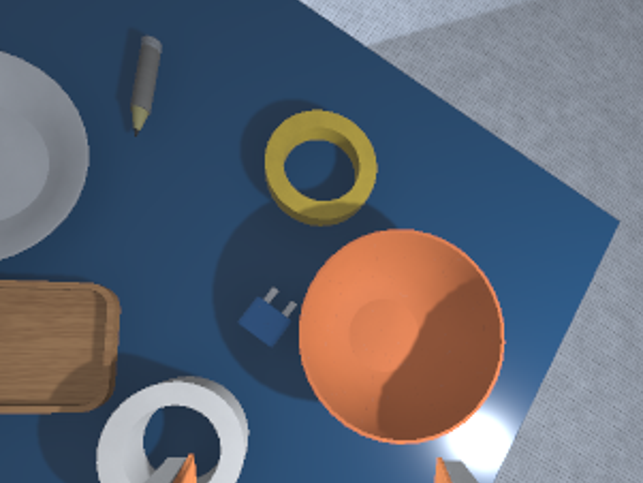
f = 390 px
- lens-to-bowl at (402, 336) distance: 384 millimeters
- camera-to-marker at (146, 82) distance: 408 millimeters
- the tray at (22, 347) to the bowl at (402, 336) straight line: 353 millimeters
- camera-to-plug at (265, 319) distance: 353 millimeters
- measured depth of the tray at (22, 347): 344 millimeters
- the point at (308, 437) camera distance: 351 millimeters
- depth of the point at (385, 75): 462 millimeters
